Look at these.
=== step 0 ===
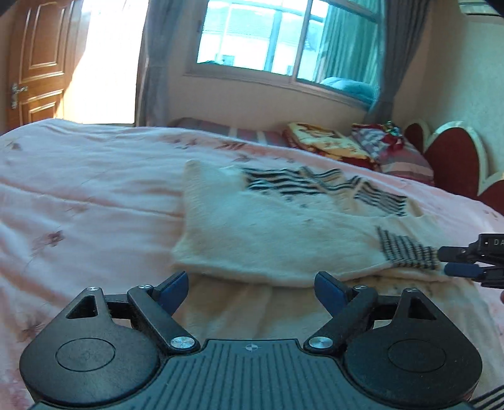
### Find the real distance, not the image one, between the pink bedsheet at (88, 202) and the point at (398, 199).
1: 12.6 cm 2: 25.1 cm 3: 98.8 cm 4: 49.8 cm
4

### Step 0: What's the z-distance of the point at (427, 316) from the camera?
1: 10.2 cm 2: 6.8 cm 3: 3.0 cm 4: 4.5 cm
2

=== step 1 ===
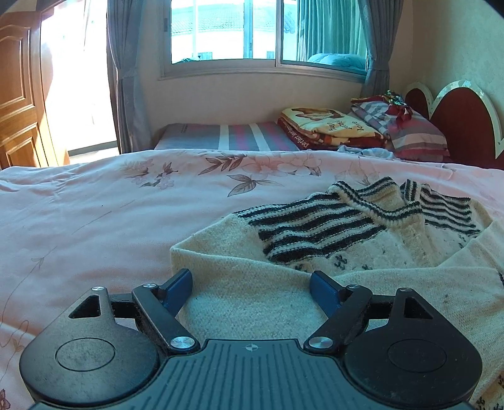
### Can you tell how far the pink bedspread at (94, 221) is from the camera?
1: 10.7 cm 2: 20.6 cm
2

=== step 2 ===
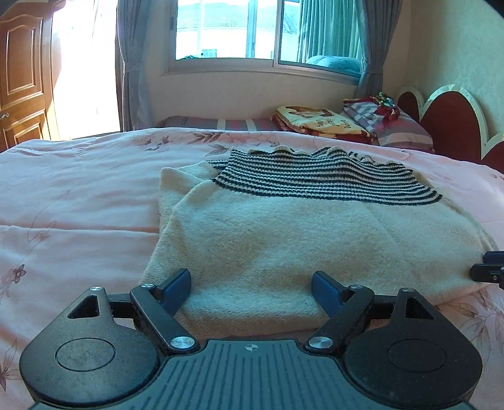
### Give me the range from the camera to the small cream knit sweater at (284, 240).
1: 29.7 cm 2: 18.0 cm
2

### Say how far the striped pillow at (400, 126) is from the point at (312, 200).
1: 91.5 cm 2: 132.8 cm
2

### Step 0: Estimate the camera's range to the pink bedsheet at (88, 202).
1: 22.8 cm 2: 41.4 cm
1

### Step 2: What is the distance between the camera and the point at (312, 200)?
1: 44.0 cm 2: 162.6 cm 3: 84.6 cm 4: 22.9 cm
4

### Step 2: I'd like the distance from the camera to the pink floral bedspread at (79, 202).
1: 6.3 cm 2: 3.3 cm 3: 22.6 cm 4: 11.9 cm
3

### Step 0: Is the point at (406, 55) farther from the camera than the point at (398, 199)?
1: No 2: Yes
2

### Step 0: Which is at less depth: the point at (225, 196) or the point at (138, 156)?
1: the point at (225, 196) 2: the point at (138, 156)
1

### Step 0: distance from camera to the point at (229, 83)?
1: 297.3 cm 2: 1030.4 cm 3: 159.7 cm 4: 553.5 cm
3

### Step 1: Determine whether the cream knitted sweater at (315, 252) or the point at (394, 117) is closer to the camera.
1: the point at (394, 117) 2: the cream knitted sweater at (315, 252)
2

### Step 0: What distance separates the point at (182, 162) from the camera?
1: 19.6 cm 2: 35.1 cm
2

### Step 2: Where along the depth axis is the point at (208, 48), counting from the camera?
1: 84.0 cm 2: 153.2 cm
2

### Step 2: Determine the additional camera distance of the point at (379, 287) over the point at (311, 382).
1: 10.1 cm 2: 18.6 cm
1

